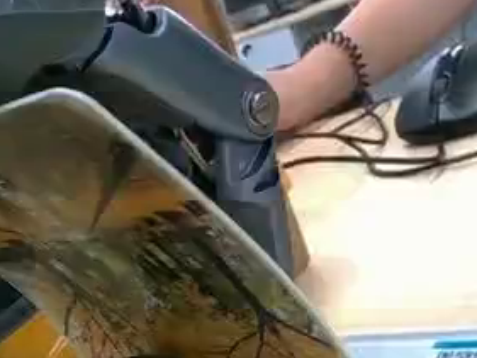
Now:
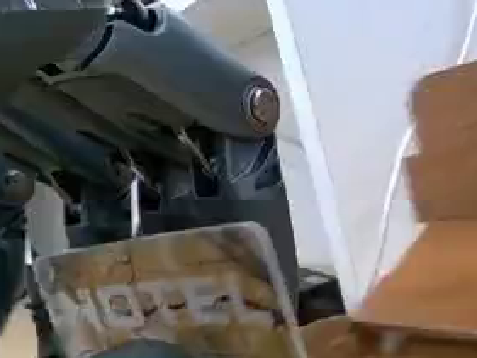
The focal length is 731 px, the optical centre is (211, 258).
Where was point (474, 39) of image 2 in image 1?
hidden
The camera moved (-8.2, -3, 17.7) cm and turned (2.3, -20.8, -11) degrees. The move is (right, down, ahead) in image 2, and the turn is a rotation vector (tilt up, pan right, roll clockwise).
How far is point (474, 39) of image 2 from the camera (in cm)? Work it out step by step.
Same point in image 1: hidden, so can't triangulate
Estimated depth ≈ 48.8 cm
